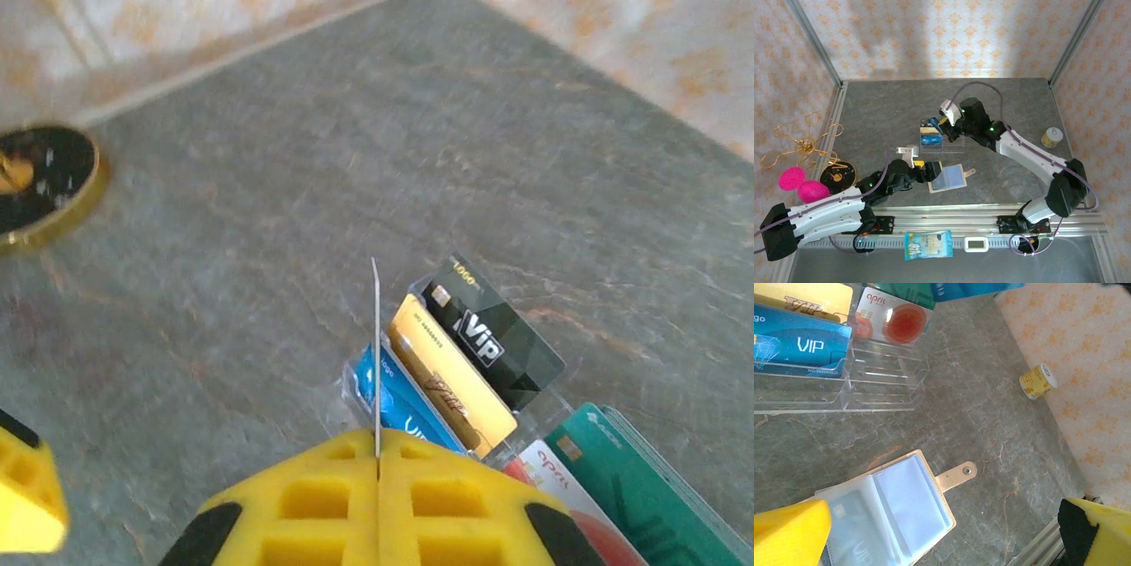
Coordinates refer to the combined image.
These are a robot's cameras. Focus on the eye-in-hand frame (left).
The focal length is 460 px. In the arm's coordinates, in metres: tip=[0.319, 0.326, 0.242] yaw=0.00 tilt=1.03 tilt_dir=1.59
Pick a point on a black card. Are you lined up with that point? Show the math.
Black card: at (495, 335)
Going straight down, the gripper lands at: (394, 535)
Error right in the image ~ 0.056 m
Error up in the image ~ 0.087 m
Image right, in the arm's axes = (cos(yaw), sin(yaw)) = (cos(0.00), sin(0.00)) = (1.000, 0.000)
Image up, in the arm's axes = (-sin(yaw), cos(yaw)) = (0.000, 1.000)
Move = error right * image right + error up * image up = 0.056 * (1.000, 0.000) + 0.087 * (0.000, 1.000) = (0.056, 0.087) m
Goal = tip + move = (0.319, 0.326) + (0.056, 0.087) = (0.375, 0.413) m
Length of the move = sqrt(0.056**2 + 0.087**2) = 0.103 m
Lined up (within 0.02 m)? 0.103 >= 0.02, so no
